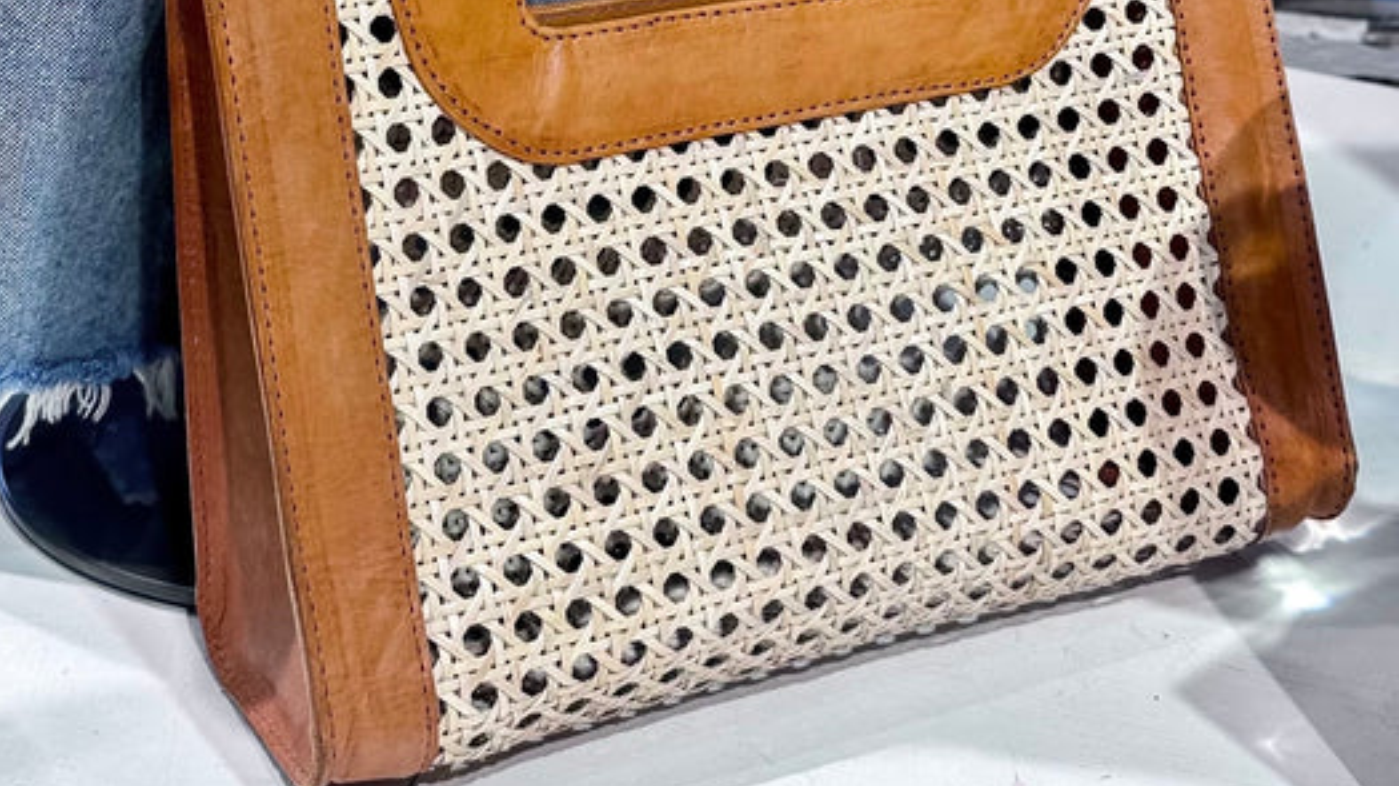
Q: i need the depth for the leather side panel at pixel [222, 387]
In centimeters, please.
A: 81.9 cm
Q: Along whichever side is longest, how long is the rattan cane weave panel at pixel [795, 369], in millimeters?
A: 216 mm
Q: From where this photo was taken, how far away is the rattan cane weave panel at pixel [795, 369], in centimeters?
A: 81.6 cm
